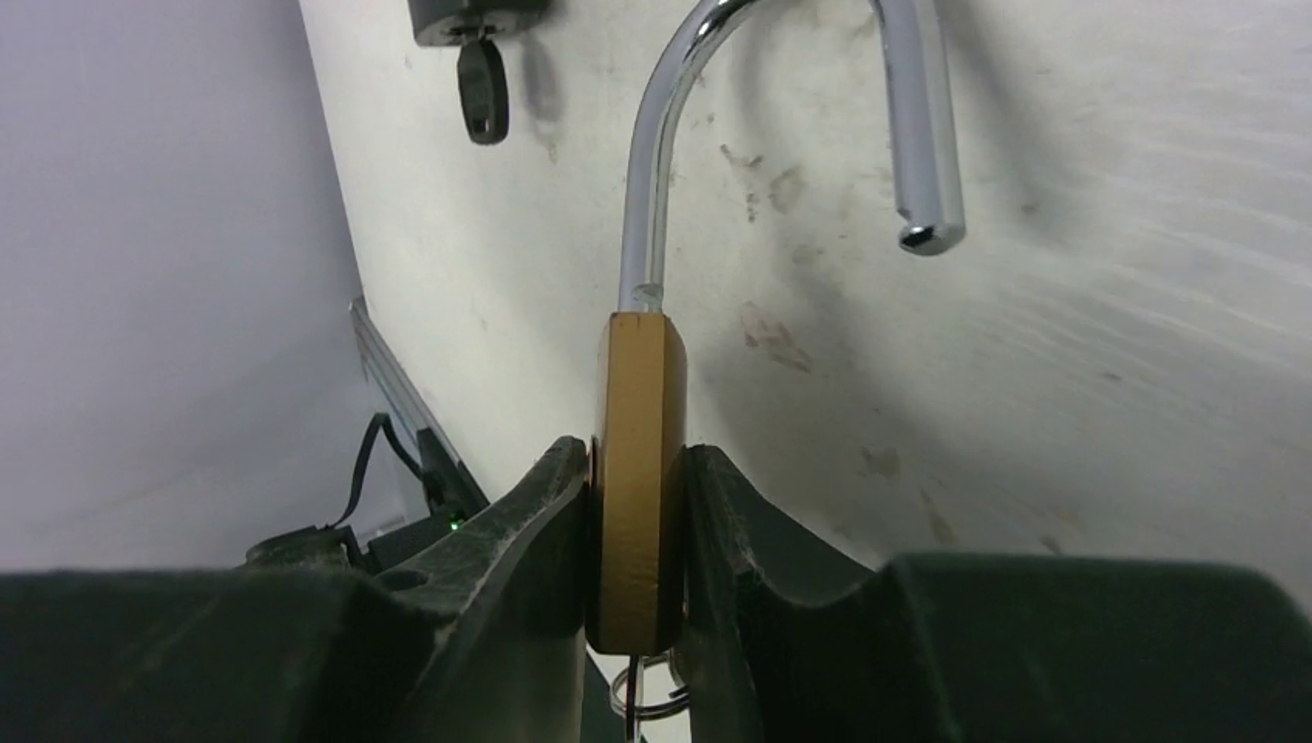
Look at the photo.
depth at the brass padlock near (x=635, y=607) (cm): 10.2
the brass padlock near (x=635, y=607) width (real) (cm): 1.4
longest side of the brass padlock near (x=635, y=607) (cm): 5.3
